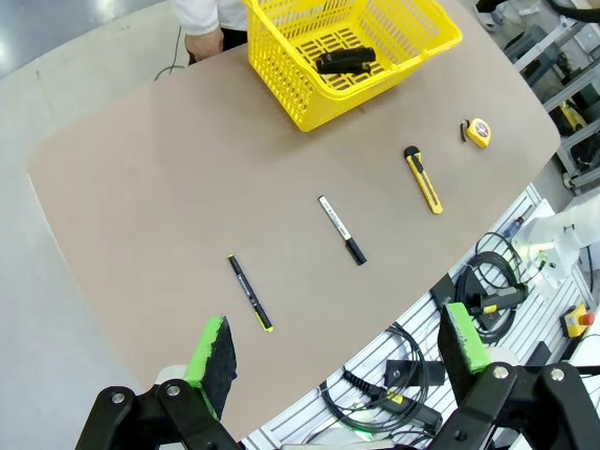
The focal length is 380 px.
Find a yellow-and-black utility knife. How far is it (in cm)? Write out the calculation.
Location: (412, 154)
Endpoints: (409, 146), (435, 213)
Apparent span = √((435 − 409)² + (213 − 146)²) = 72 px
Real span ≈ 14.3 cm
Distance = focal length × real span ÷ apparent span = 380 × 14.3 ÷ 72 = 75.5 cm
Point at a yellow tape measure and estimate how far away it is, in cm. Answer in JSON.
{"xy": [474, 130], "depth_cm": 78.8}
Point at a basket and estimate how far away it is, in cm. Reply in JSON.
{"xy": [356, 0], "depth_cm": 73.6}
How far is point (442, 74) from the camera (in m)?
0.841
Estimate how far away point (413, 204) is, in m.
0.706
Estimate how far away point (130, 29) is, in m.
1.665
